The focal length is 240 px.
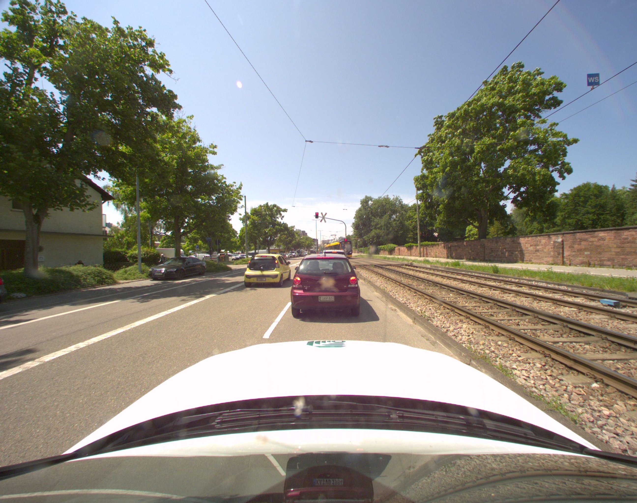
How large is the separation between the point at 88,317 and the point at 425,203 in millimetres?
28319

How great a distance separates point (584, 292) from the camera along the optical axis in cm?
721

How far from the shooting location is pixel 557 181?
19.9 meters

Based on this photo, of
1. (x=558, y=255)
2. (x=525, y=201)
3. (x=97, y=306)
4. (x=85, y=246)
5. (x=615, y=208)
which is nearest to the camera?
(x=97, y=306)

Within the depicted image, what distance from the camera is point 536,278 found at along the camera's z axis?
997 centimetres

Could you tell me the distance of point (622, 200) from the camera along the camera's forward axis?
52343 millimetres

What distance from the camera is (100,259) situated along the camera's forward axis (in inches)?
790

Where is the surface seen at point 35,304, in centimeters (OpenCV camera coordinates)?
(-1000, 188, 830)

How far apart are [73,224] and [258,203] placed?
25.0 m

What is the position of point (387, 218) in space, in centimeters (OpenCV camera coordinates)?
(1768, -853, 6551)

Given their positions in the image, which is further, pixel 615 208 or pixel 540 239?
pixel 615 208

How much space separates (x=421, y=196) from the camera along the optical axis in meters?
27.2

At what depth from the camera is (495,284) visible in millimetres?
10319

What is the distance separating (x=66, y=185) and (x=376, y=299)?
13898 millimetres

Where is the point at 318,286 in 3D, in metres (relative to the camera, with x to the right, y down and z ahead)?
(-0.09, 0.80, 5.28)

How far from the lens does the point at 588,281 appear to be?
8145mm

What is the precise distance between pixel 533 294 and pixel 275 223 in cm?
4596

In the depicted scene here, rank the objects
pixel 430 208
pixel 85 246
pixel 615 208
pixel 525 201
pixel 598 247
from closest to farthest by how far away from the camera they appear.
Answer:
pixel 598 247 < pixel 85 246 < pixel 525 201 < pixel 430 208 < pixel 615 208

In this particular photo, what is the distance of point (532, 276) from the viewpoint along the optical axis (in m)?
10.3

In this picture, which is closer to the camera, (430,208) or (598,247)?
(598,247)

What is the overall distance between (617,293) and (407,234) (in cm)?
7316

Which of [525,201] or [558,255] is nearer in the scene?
[558,255]

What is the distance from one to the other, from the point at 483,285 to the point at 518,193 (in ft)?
68.7
